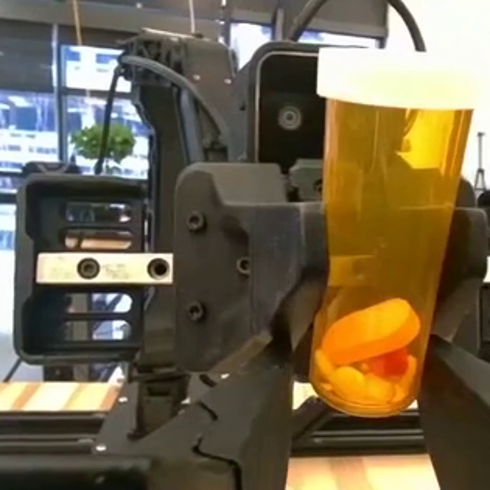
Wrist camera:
approx. length of the white cap: 1.0 inches.
the white cap depth: 2.9 inches.
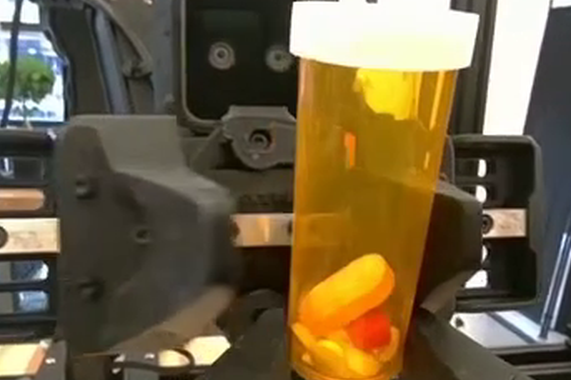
the white cap depth: 2.8 inches.
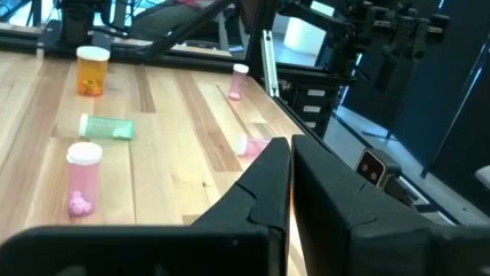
the pink bottle at (x=83, y=152) depth: 12.4 inches.
